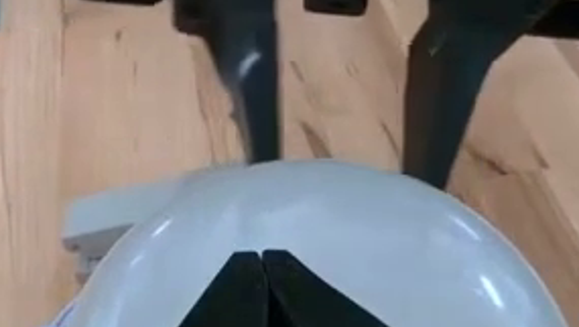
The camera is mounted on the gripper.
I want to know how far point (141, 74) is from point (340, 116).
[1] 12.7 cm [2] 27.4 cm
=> 1
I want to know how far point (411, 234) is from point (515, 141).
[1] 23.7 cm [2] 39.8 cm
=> 1
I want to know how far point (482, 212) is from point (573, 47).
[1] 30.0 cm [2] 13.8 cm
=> 2
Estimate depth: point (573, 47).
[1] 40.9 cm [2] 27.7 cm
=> 1
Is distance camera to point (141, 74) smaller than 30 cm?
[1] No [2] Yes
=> 1
